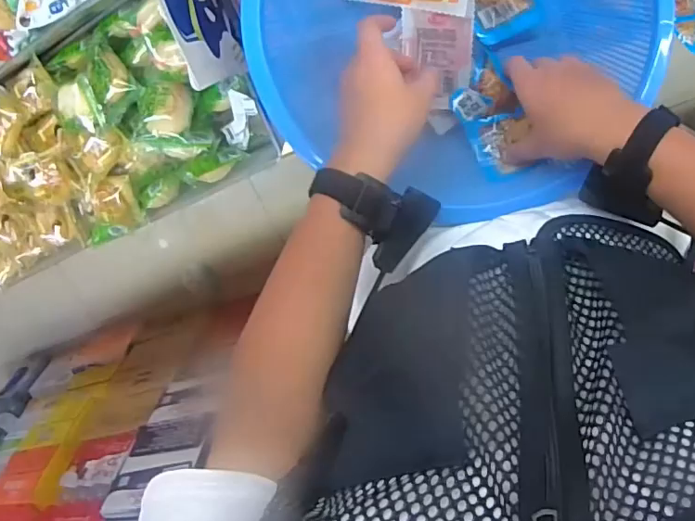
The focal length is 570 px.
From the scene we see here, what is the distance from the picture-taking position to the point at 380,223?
17.37 inches

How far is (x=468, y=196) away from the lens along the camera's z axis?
50.5cm

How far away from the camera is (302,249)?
412 mm

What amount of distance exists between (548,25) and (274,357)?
38.9 centimetres

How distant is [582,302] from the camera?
0.299 metres

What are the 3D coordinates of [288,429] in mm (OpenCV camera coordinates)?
(-42, 112, 368)

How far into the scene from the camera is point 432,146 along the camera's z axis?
1.816ft

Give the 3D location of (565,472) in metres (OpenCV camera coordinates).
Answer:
(0.090, 0.094, 0.222)

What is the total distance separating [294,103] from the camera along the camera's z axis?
21.17 inches

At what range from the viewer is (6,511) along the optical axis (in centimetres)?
107.4

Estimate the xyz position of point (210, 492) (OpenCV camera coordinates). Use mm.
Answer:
(-84, 136, 310)

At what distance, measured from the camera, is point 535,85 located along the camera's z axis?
16.96 inches

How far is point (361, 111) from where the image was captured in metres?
0.422
